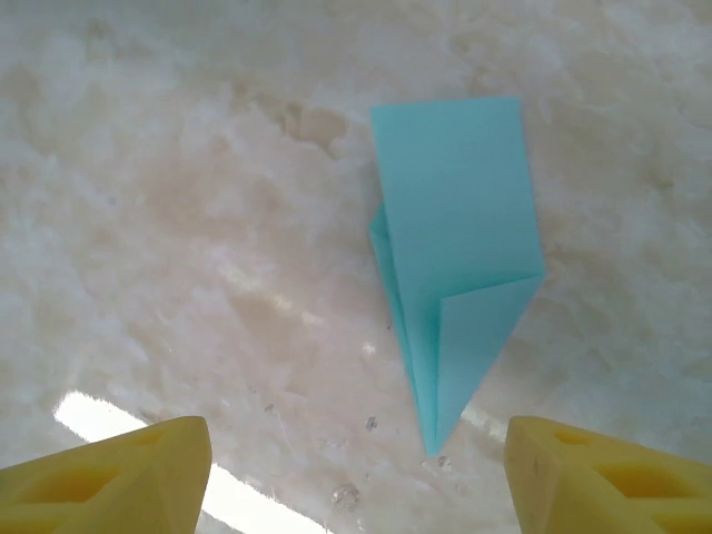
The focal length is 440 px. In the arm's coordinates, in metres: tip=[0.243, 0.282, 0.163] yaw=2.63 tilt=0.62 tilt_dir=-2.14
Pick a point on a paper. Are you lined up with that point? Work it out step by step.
Paper: pixel (481, 203)
Going straight down, the gripper lands at: (344, 380)
Offset right in the picture ≈ 0.080 m
Offset up in the picture ≈ 0.102 m
Picture right, in the arm's axes = (cos(yaw), sin(yaw)) = (cos(2.63), sin(2.63)) = (-0.872, 0.490)
Picture up, in the arm's axes = (-sin(yaw), cos(yaw)) = (-0.490, -0.872)
Move = offset right × picture right + offset up × picture up = 0.080 × (-0.872, 0.490) + 0.102 × (-0.490, -0.872) = (-0.120, -0.050) m
New position = tip + move = (0.243, 0.282) + (-0.120, -0.050) = (0.123, 0.232) m
Length of the move = √((-0.120)² + (-0.050)²) = 0.130 m
Lined up (within 0.02 m)? 0.130 ≥ 0.02, so no
